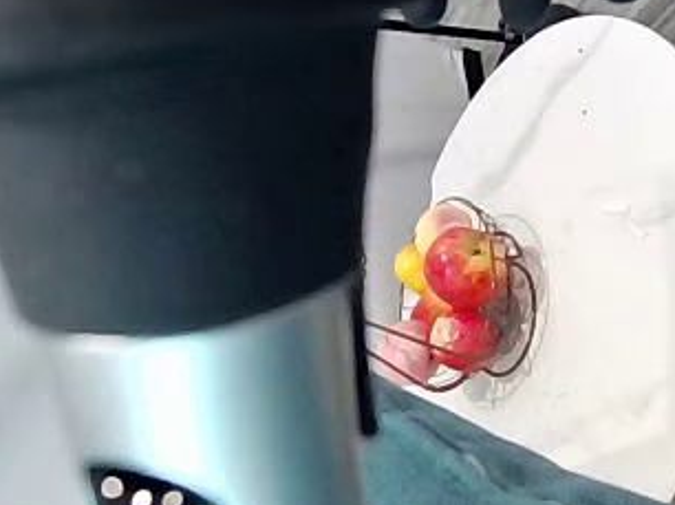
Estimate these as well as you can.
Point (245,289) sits 64mm from the camera.
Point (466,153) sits 883mm from the camera.
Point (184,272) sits 63mm from the camera.
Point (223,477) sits 69mm from the camera.
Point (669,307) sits 508mm from the camera.
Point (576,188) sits 643mm from the camera.
